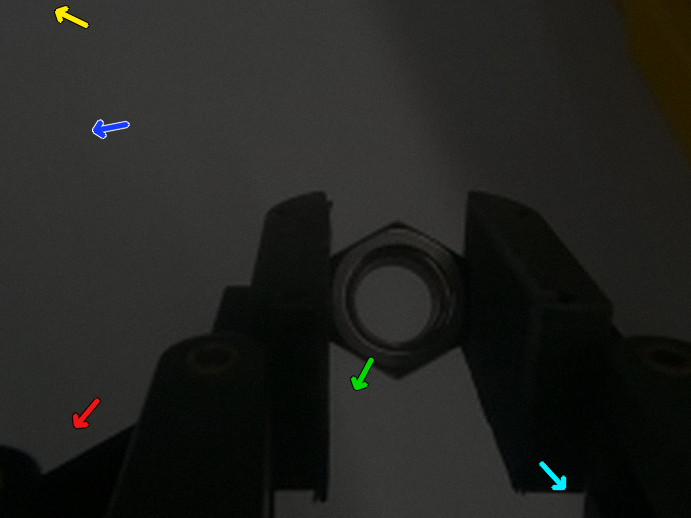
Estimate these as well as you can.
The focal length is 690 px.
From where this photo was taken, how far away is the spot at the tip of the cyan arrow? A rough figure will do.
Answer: That's 80 mm.
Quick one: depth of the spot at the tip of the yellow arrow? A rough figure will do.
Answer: Somewhere near 224 mm.
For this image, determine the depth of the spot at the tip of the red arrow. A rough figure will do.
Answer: 188 mm, roughly.
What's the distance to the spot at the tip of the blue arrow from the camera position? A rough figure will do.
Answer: Looks like 213 mm.
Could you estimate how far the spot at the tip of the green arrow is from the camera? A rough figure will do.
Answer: It's roughly 195 mm from the lens.
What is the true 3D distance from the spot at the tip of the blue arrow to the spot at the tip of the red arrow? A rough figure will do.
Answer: Somewhere around 90 mm.
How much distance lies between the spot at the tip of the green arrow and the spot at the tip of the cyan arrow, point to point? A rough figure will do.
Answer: My estimate is 117 mm.
